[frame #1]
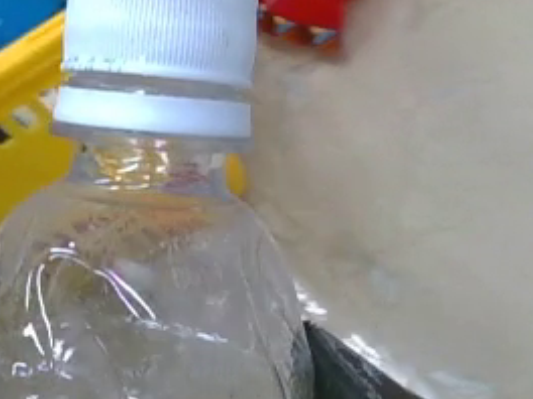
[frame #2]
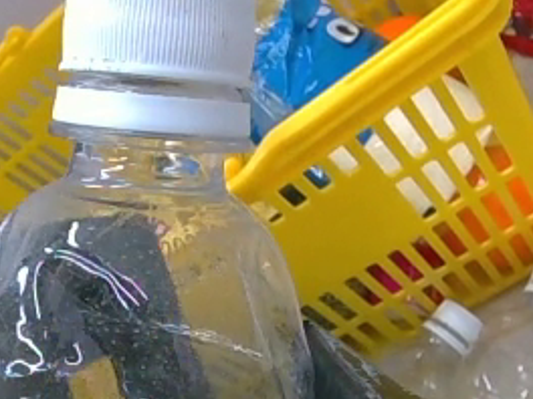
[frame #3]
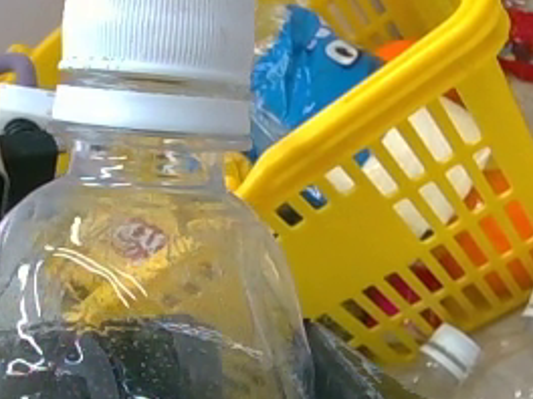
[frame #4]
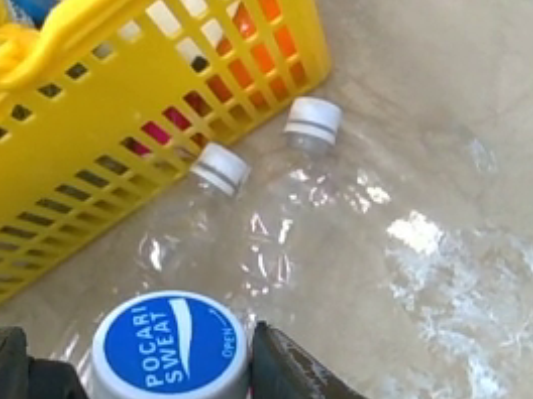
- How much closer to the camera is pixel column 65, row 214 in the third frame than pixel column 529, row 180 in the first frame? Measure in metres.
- 0.375 meters
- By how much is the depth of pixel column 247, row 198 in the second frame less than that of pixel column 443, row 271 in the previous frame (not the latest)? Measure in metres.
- 0.094 meters
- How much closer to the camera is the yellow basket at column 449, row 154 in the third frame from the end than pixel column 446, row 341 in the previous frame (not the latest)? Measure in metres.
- 0.069 meters
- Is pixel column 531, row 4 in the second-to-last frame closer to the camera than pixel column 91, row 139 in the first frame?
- No
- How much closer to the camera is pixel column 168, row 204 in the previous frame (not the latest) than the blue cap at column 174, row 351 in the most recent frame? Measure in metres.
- 0.026 meters
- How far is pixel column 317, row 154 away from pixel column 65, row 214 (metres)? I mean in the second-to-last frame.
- Around 0.250 meters
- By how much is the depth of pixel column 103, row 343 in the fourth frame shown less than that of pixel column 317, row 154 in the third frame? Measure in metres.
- 0.214 meters
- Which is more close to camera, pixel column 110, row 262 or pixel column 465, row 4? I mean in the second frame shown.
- Pixel column 110, row 262
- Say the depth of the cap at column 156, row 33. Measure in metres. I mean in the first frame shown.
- Around 0.117 meters
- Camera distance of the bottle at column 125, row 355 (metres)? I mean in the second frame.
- Around 0.107 meters
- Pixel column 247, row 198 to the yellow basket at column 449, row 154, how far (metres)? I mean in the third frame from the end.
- Around 0.115 meters
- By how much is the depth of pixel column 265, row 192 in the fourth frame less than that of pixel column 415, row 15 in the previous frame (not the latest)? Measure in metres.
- 0.136 meters
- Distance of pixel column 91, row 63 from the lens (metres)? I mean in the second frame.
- Around 0.117 meters
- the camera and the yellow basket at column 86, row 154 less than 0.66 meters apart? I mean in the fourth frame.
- Yes
